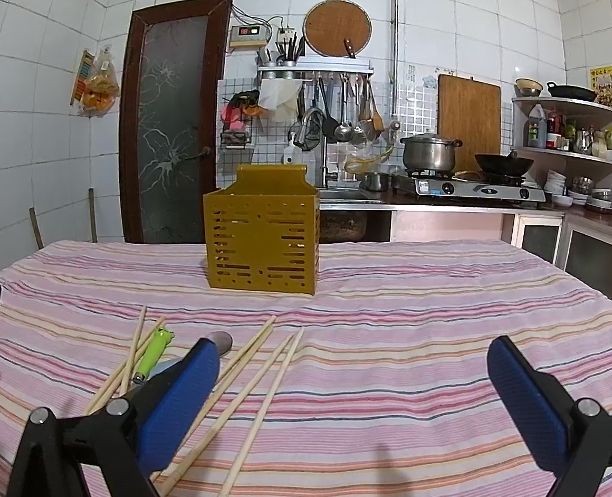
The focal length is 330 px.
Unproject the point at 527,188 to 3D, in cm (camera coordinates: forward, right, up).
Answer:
(124.6, 102.5, 28.5)

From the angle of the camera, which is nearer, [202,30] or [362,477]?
[362,477]

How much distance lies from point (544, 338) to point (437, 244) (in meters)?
0.35

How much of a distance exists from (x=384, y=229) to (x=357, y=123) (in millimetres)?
645

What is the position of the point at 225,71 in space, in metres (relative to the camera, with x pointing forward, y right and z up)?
(1.535, -0.463, 0.941)

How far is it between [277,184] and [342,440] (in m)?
0.37

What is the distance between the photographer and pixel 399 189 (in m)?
1.49

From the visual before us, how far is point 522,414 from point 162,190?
1.93 m

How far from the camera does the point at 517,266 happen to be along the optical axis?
46.4 centimetres

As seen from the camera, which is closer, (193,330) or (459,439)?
(459,439)

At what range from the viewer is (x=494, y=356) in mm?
94

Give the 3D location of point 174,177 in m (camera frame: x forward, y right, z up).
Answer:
(1.712, -0.753, 0.395)

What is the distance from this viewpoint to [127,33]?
1.43 metres

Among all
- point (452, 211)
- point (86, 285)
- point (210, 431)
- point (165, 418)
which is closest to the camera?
point (165, 418)

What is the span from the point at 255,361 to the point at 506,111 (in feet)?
6.77

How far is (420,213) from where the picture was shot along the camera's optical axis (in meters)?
1.21

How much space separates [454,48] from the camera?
149.9 centimetres

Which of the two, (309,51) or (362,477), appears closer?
(362,477)

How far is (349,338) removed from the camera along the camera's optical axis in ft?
1.03

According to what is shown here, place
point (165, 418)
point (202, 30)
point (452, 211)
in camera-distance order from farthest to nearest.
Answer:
1. point (202, 30)
2. point (452, 211)
3. point (165, 418)

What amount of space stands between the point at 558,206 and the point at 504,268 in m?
1.36

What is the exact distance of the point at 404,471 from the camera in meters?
0.16

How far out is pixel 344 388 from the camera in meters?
0.24
